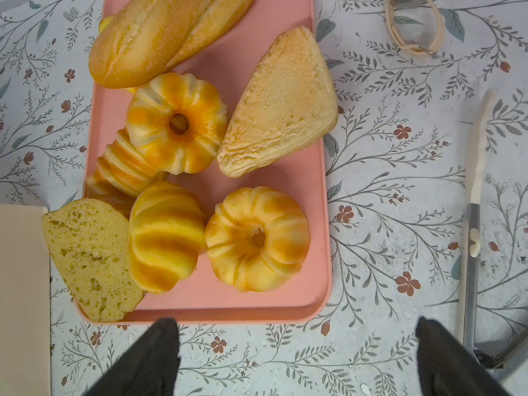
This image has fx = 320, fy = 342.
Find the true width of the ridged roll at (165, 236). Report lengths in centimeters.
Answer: 6.1 centimeters
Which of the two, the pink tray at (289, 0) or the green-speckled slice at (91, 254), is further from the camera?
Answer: the pink tray
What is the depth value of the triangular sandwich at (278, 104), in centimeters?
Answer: 28.3 centimeters
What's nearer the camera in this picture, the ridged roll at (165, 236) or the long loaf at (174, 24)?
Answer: the ridged roll
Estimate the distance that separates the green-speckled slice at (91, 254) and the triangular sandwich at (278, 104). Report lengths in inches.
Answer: 8.6 inches
